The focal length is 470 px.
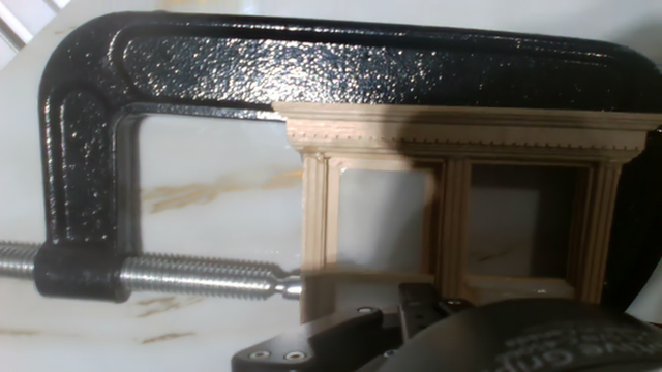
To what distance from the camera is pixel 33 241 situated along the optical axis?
240 mm

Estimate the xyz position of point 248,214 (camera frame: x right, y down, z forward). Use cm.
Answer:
(-4.5, 1.3, 23.6)

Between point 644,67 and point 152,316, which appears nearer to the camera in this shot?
point 644,67

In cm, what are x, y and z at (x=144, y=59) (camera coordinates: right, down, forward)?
(-8.7, -5.8, 21.0)

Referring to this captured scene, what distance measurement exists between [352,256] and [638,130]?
0.134m

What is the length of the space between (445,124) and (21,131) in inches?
8.00

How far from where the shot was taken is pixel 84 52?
0.210m

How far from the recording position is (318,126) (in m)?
0.197

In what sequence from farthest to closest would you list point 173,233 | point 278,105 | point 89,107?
point 173,233
point 89,107
point 278,105

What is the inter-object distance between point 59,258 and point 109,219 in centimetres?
2.8

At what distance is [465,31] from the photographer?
0.208 meters

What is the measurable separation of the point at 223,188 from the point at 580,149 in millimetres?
164

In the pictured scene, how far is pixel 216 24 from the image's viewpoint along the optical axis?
207 mm

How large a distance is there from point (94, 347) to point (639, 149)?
0.919ft

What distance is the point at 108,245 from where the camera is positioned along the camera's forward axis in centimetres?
22.5

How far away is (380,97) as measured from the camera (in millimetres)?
214

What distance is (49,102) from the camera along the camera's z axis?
215 mm

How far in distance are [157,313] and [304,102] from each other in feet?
0.459

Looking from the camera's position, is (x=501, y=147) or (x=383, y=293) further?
(x=383, y=293)

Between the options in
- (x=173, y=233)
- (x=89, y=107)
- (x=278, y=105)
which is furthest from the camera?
(x=173, y=233)

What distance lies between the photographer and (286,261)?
0.241 m

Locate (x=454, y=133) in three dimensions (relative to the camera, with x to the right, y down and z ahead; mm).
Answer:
(49, -23, 196)

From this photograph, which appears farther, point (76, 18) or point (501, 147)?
point (76, 18)
